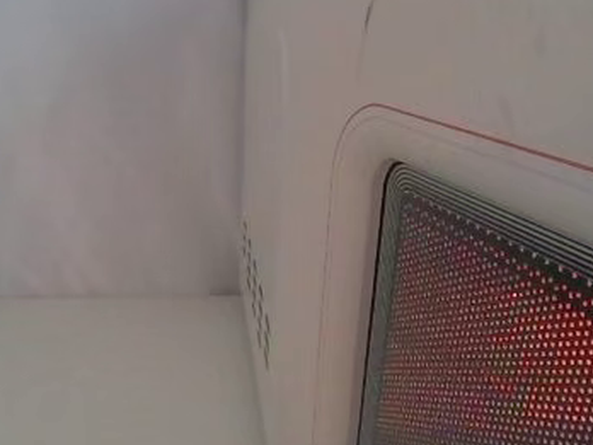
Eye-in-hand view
Between the point at [118, 118] and the point at [333, 207], the lens is nearest to the point at [333, 207].
Along the camera's viewing axis, the point at [67, 336] is 50 cm out.
The nearer to the camera, of the point at [133, 270] and the point at [351, 297], is the point at [351, 297].
The point at [350, 137] appears at a camera distance of 24 cm.
Measured from the camera, the point at [48, 33] is 49 cm away.
From the point at [48, 33] to the point at [67, 336] it is 22 cm.
A string stretched from the point at [333, 207] to the point at [351, 297] would measure 4 cm.
The actual distance between the point at [350, 137] and the point at [133, 270] is close to 36 cm.
